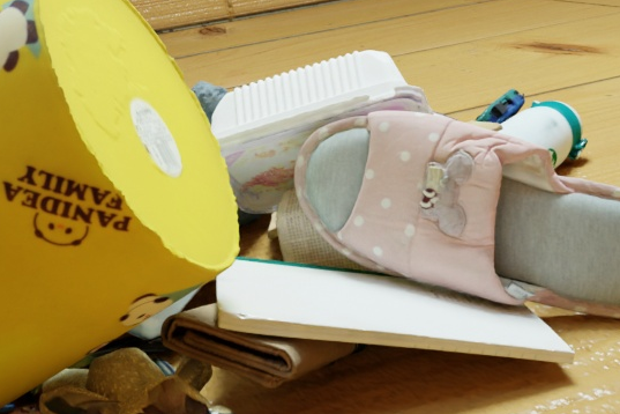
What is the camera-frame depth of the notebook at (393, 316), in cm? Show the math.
Edge pixels: (217, 305), (571, 346)
Real size across the line of sight ≈ 22.5 cm
Size in the image = sqrt((571 - 217)^2 + (346 - 305)^2) = 356 px
Focal length ≈ 1060 px
Distance from the camera = focal length * real size / size in the image = 1060 * 22.5 / 356 = 67.0 cm
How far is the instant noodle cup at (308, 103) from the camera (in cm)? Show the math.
Edge pixels: (237, 206), (421, 88)
Real size across the line of sight ≈ 16.6 cm
Size in the image = sqrt((421 - 237)^2 + (206 - 88)^2) = 219 px
Distance from the camera = focal length * real size / size in the image = 1060 * 16.6 / 219 = 80.3 cm
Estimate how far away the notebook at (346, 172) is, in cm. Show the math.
Edge pixels: (275, 219), (502, 118)
Real size across the line of sight ≈ 21.8 cm
Size in the image = sqrt((502 - 275)^2 + (219 - 118)^2) = 248 px
Distance from the camera = focal length * real size / size in the image = 1060 * 21.8 / 248 = 93.2 cm
